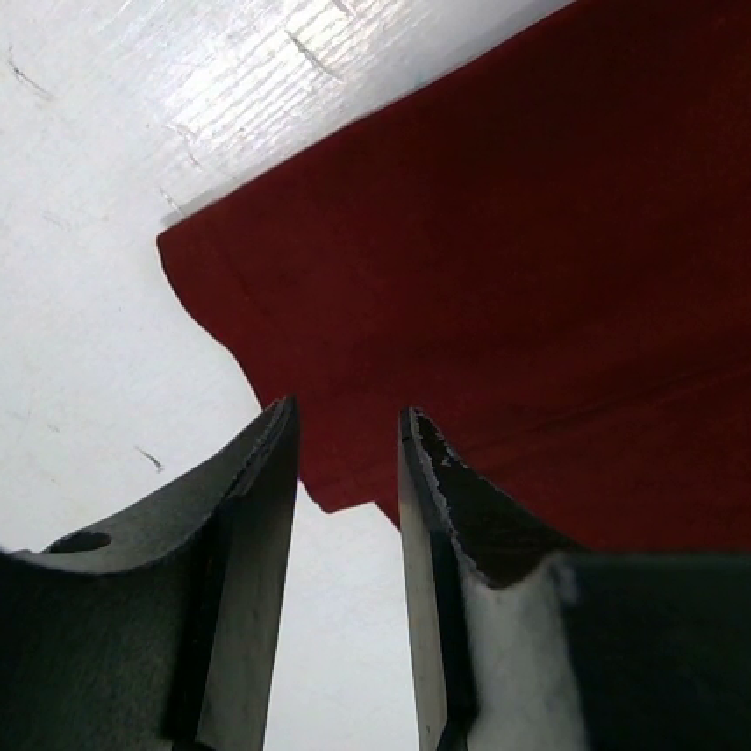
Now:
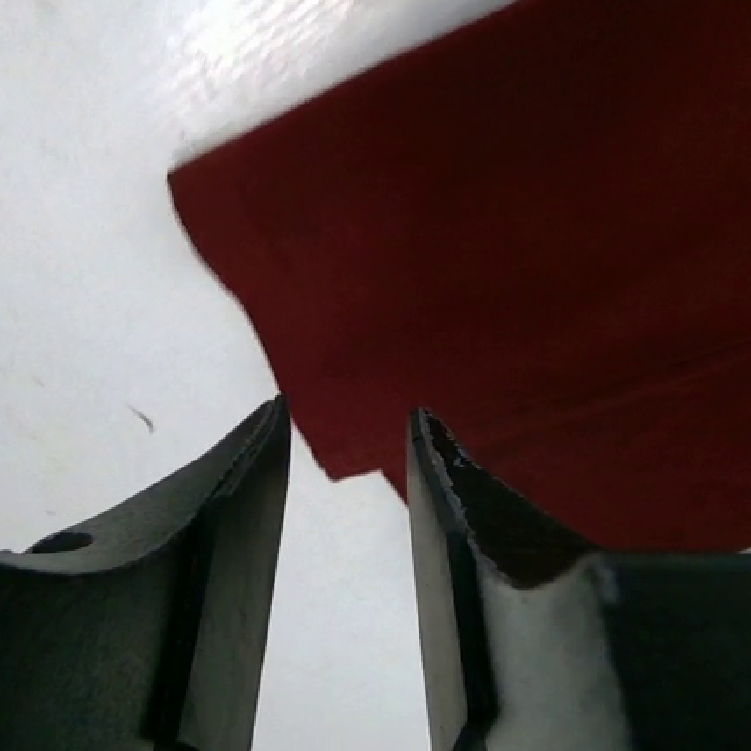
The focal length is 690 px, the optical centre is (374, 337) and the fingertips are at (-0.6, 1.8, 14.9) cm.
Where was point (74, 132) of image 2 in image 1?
[74, 202]
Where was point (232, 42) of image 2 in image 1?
[210, 116]
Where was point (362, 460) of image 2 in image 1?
[357, 492]
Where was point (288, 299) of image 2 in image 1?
[274, 345]
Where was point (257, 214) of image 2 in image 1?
[240, 269]
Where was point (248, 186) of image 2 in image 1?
[230, 244]
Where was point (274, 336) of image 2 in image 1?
[263, 380]
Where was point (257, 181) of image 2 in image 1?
[238, 239]
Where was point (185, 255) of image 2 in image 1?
[178, 309]
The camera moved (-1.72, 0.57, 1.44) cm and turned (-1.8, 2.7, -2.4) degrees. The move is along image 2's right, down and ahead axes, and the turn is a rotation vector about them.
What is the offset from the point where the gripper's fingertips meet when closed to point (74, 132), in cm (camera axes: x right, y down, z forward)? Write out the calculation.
In image 1: (74, 202)
Lens distortion: small
With the camera's turn undone = (74, 202) rotated by (1.8, -2.7, 2.4) degrees = (39, 163)
Disparity in x = 39 - 74 = -35 px
Pixels from centre = 39 - 374 = -335 px
Depth = (focal length · move right - pixels from centre · move ahead) / disparity = (690 · (-1.72) - (-335) · 1.44) / (-35) = (-1186.8 - (-482.4)) / (-35) = -704.4 / (-35) = 20.1 cm
Right of the camera ≈ -8.9 cm
Down from the camera ≈ -6.1 cm
Offset = (right, down, depth) - fingertips = (-8.9, -6.1, 20.1) - (-0.6, 1.8, 14.9) = (-8.3, -7.9, 5.2) cm
If I closed now, would that point be between the fingertips? no
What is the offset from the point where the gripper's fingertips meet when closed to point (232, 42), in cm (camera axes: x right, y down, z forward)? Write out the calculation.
In image 1: (210, 116)
Lens distortion: small
With the camera's turn undone = (210, 116) rotated by (1.8, -2.7, 2.4) degrees = (183, 81)
Disparity in x = 183 - 232 = -49 px
Pixels from centre = 183 - 374 = -191 px
Depth = (focal length · move right - pixels from centre · move ahead) / disparity = (690 · (-1.72) - (-191) · 1.44) / (-49) = (-1186.8 - (-275.04)) / (-49) = -911.76 / (-49) = 18.6 cm
Right of the camera = (x - centre x) · depth / focal length = (232 - 374) · 18.6 / 690 = -3.8 cm
Down from the camera = (y - centre y) · depth / focal length = (42 - 337) · 18.6 / 690 = -8.0 cm
Offset = (right, down, depth) - fingertips = (-3.8, -8.0, 18.6) - (-0.6, 1.8, 14.9) = (-3.2, -9.8, 3.7) cm
If I closed now, would that point be between the fingertips? no
